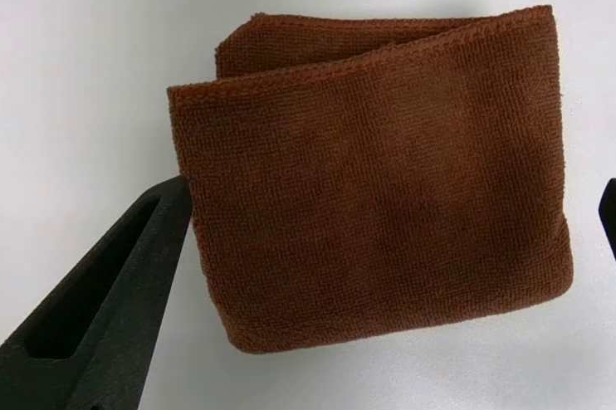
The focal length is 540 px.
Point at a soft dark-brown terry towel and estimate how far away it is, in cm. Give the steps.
Location: (370, 148)
Edges: (359, 20), (381, 333)
Apparent size = sqrt((381 - 359)^2 + (333 - 20)^2) = 314 px
True size ≈ 10.3 cm
Depth = focal length * true size / apparent size = 540 * 10.3 / 314 = 17.7 cm
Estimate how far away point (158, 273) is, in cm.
9.8
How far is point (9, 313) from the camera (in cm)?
21.4
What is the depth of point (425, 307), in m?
0.173
